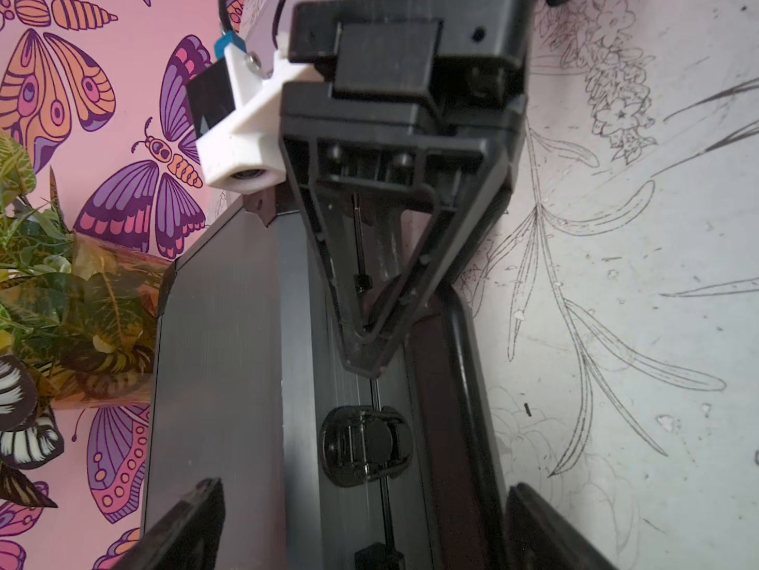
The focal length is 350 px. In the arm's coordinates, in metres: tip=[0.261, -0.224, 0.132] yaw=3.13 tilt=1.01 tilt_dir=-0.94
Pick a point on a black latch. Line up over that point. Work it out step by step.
Black latch: pixel (366, 438)
Where the gripper would land: (533, 456)
Error right in the picture: about -0.043 m
Error up in the picture: about 0.011 m
Picture right, in the arm's axes = (cos(yaw), sin(yaw)) = (cos(3.13), sin(3.13)) = (-1.000, 0.012)
Picture up, in the arm's axes = (-sin(yaw), cos(yaw)) = (-0.012, -1.000)
Move = error right * picture right + error up * picture up = -0.043 * (-1.000, 0.012) + 0.011 * (-0.012, -1.000) = (0.043, -0.012) m
New position = tip + move = (0.261, -0.224) + (0.043, -0.012) = (0.304, -0.236) m
Distance to move = sqrt(0.043^2 + (-0.012)^2) = 0.045 m
Lined up already (within 0.02 m)? 0.045 >= 0.02, so no
